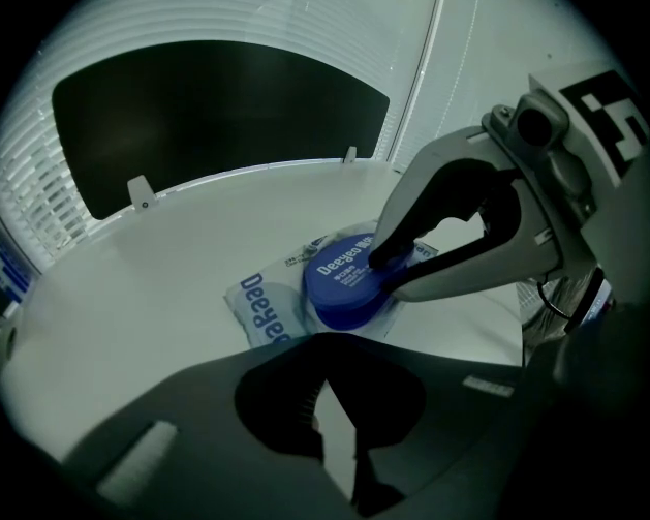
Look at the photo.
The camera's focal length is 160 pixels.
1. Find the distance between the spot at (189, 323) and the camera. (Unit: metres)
Approximately 0.094 m.
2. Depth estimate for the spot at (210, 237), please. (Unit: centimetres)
Around 15.4 cm.
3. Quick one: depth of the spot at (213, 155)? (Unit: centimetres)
I'd say 21.3 cm.
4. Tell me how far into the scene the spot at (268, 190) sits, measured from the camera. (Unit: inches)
I'd say 9.5 in.
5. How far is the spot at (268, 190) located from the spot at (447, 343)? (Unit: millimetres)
Somewhere around 320 mm.
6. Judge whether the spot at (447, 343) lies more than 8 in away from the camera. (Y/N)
N
